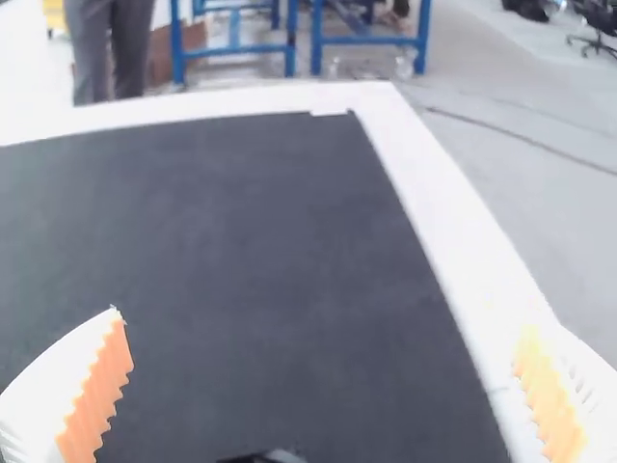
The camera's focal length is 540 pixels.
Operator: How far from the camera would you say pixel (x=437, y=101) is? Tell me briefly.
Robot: Around 315 centimetres.
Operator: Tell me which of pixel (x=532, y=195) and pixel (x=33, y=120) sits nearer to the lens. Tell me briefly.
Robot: That would be pixel (x=33, y=120).
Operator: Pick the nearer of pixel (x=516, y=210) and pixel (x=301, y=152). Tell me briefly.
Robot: Pixel (x=301, y=152) is nearer.
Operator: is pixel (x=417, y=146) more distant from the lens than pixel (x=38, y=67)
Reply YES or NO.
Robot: NO
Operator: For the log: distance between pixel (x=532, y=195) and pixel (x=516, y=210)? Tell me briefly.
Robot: ~20 centimetres
